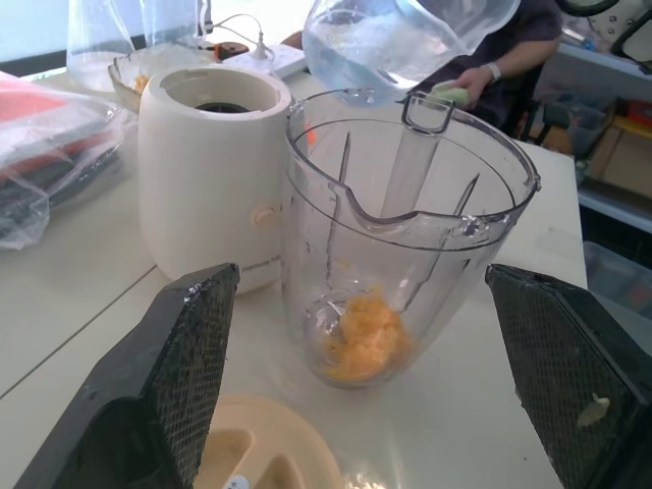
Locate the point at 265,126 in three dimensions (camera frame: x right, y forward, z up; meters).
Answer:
(-0.038, 0.259, 0.077)

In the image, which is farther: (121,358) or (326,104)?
(326,104)

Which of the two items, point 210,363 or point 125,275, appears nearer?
point 210,363

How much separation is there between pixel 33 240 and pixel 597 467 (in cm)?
40.8

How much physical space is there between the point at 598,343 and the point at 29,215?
15.96 inches

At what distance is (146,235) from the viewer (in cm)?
33.5

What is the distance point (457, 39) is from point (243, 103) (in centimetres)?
17.5

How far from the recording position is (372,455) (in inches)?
10.32

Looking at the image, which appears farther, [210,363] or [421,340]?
[421,340]

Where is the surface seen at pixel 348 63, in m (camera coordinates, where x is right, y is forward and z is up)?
(0.013, 0.208, 0.095)

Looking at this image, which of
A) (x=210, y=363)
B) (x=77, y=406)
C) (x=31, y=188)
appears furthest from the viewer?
(x=31, y=188)

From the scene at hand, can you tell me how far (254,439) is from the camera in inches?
9.29

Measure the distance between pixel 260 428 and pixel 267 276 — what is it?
123 mm

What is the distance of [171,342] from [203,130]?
0.219 m

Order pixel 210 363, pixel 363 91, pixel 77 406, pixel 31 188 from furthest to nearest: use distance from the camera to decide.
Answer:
pixel 31 188 → pixel 363 91 → pixel 210 363 → pixel 77 406

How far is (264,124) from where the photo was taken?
25.8cm

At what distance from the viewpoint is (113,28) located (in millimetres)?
549

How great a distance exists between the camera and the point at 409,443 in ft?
0.892

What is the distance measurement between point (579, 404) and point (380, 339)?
17.5 cm

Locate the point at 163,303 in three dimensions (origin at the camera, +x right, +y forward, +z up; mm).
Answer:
(-29, 73, -10)

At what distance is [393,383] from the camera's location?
30.4cm

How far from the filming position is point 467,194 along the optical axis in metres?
0.243

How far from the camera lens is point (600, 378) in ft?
0.201
